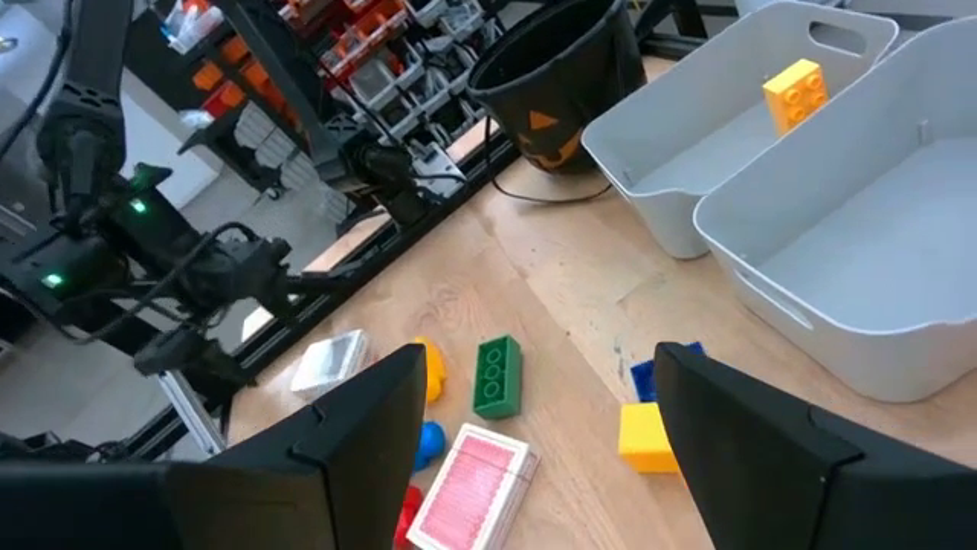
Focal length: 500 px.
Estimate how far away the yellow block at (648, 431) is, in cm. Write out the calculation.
Physical span ≈ 4.1 cm
Edge pixels: (648, 404), (648, 472)
Span in the image = 472 - 404 = 68 px
Depth = focal length · physical span / span in the image = 500 · 4.1 / 68 = 30.1 cm
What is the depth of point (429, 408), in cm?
44.4
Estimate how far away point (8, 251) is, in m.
0.382
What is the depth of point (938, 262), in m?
0.281
